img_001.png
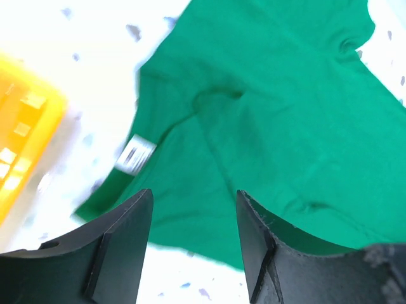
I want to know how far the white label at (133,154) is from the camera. 24.5 cm
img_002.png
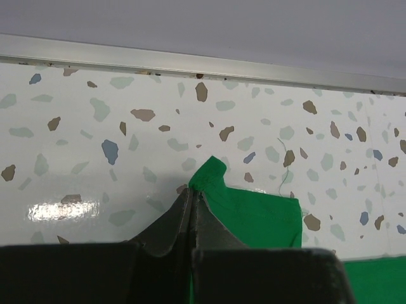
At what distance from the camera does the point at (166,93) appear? 23.3 cm
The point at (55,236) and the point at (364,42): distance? 34.5 cm
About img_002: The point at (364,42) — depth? 26.0 cm
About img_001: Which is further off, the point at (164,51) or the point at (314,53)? the point at (314,53)
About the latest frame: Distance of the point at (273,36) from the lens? 24.7 cm
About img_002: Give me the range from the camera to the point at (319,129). 27.9 cm
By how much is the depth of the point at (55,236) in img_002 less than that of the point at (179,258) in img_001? 10.0 cm
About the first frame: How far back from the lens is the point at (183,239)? 28.3 cm
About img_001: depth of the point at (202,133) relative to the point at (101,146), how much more 3.7 cm
